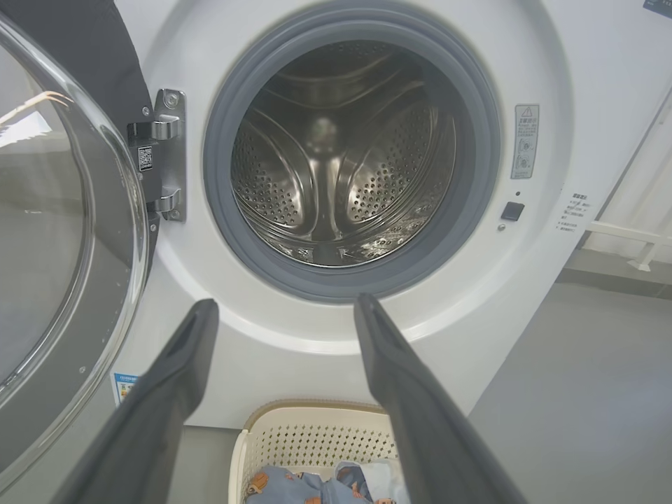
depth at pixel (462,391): 55.9 cm
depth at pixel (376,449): 54.3 cm
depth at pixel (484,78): 34.0 cm
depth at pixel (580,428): 75.6 cm
